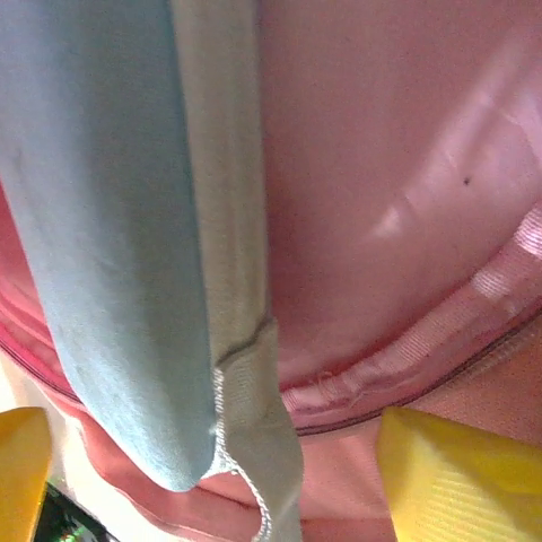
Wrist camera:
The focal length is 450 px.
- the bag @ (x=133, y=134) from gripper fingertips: 6.1 cm
